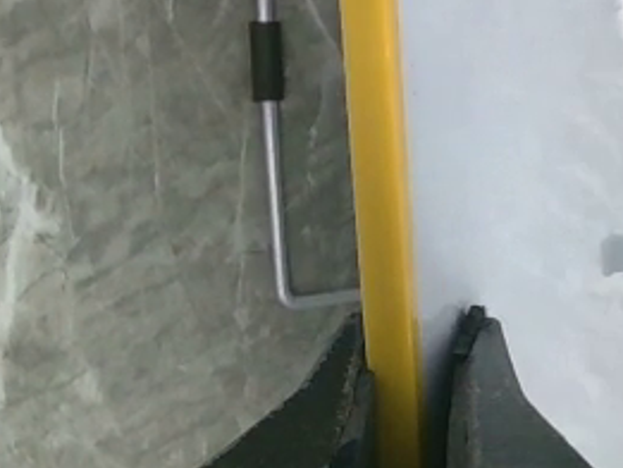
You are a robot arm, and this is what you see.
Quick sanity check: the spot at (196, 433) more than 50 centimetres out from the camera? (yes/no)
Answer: no
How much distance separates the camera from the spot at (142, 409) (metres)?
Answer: 0.320 metres
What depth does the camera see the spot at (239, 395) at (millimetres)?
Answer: 333 millimetres
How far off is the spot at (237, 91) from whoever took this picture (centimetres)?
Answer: 31.9 centimetres
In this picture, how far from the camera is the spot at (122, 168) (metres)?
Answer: 0.308 metres
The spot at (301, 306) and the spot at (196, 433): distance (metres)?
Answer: 0.056 metres
